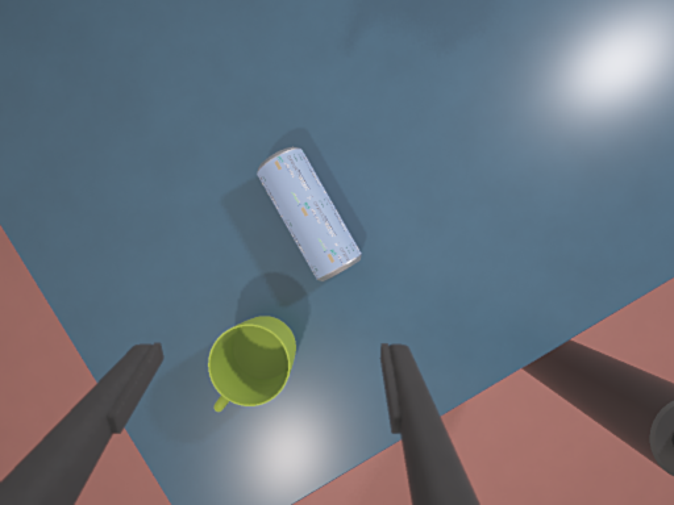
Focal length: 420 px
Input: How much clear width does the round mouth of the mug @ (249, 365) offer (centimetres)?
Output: 7.5
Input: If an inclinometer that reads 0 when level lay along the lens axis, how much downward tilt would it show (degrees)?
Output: 88
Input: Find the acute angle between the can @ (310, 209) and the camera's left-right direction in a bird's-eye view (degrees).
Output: 60
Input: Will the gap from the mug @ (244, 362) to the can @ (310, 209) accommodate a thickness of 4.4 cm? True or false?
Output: True
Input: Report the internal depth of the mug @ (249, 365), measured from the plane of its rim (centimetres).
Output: 6.6
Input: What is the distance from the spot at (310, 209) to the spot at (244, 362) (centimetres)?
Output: 18.7
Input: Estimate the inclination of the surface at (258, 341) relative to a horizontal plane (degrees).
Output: 0
